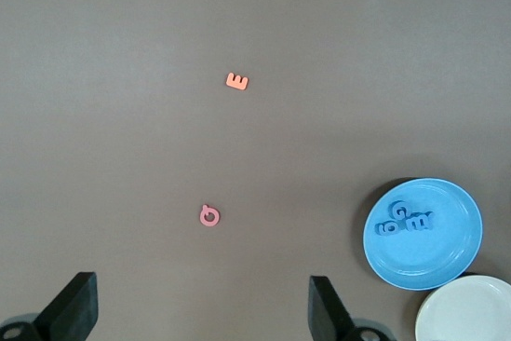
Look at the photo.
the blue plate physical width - 19 cm
